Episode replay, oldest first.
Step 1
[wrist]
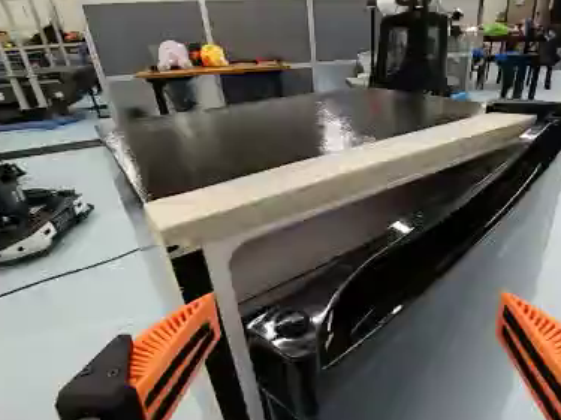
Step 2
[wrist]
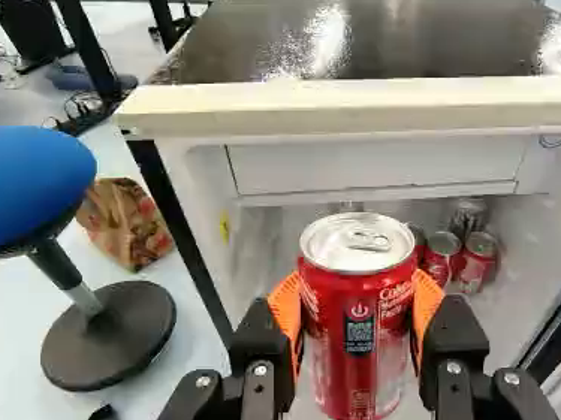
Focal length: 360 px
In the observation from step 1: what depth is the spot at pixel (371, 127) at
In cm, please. 39.0 cm
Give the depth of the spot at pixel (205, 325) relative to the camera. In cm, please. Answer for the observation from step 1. 18.1 cm
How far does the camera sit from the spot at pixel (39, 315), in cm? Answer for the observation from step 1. 151.8 cm
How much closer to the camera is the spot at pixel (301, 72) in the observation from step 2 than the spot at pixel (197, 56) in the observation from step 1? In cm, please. 248.8 cm
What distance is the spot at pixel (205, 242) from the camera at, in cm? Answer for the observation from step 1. 24.2 cm
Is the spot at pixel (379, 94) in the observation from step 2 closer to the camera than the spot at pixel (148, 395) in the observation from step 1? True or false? false
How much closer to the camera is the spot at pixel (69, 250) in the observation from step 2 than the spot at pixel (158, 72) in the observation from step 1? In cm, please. 124.3 cm
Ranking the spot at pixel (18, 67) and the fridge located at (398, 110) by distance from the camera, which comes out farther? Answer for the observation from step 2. the spot at pixel (18, 67)
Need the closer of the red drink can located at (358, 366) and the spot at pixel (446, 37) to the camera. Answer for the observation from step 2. the red drink can located at (358, 366)
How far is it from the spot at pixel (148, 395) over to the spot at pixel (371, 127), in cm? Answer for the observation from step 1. 33.4 cm
